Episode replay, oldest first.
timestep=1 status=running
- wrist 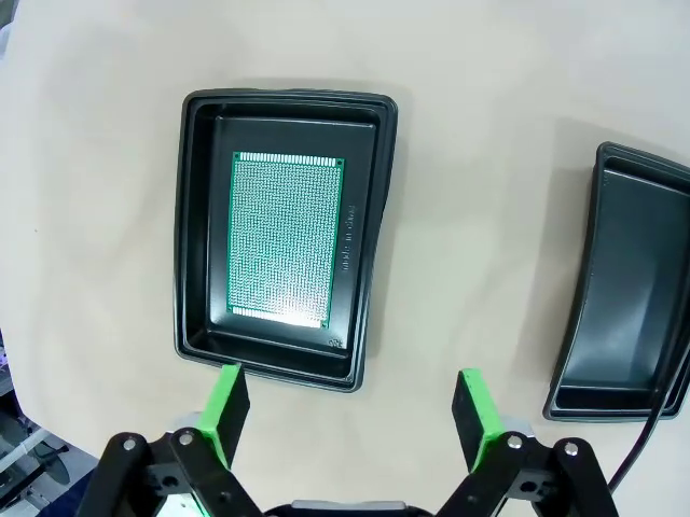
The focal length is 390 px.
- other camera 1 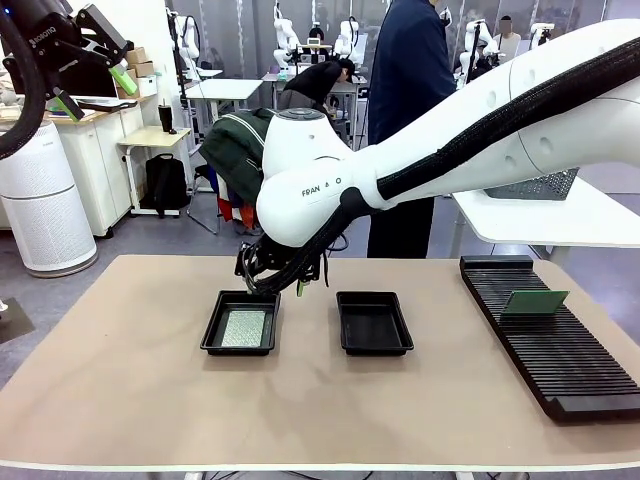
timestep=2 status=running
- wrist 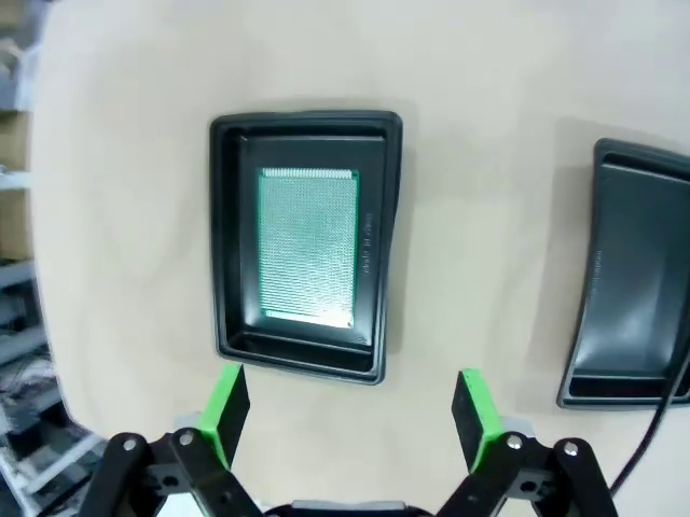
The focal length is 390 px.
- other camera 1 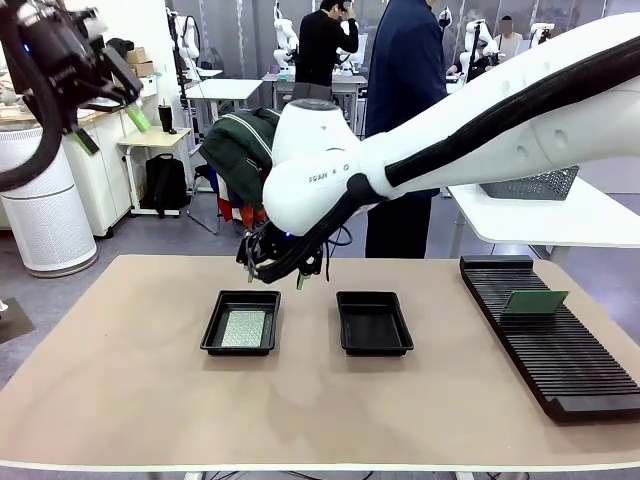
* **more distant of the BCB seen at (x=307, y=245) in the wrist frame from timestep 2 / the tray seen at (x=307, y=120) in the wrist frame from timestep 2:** the BCB
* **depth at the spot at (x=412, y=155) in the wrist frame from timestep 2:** 26 cm
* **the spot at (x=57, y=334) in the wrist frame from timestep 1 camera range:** 33 cm
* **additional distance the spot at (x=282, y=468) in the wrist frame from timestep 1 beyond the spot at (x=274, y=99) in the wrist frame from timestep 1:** 9 cm
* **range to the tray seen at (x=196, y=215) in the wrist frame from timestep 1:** 25 cm
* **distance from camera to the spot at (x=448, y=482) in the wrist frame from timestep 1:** 29 cm
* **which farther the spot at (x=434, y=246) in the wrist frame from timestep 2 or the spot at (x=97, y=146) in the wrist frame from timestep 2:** the spot at (x=97, y=146) in the wrist frame from timestep 2
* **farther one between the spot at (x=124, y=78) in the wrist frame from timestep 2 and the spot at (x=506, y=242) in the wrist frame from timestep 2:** the spot at (x=124, y=78) in the wrist frame from timestep 2
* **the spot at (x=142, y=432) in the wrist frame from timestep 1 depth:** 33 cm
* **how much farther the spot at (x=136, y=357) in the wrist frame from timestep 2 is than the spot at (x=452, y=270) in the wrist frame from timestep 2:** 10 cm
